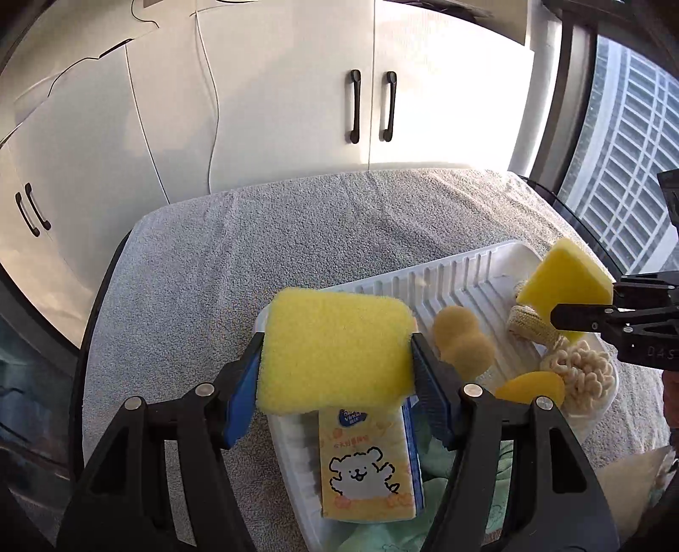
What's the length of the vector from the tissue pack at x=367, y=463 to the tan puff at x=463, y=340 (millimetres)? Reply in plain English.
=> It's about 96 mm.
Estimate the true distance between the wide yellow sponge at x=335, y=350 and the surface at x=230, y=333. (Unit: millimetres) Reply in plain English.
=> 127 mm
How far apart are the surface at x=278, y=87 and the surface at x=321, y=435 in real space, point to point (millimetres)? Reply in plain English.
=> About 416 mm.
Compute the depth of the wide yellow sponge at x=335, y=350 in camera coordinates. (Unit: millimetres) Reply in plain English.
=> Estimated at 101 mm.
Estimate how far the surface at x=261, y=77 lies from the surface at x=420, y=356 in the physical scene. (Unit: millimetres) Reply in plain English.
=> Straight line: 399 mm.
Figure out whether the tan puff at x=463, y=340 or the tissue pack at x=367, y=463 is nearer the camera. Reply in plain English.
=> The tissue pack is nearer the lens.
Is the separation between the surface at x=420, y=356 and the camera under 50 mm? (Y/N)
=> N
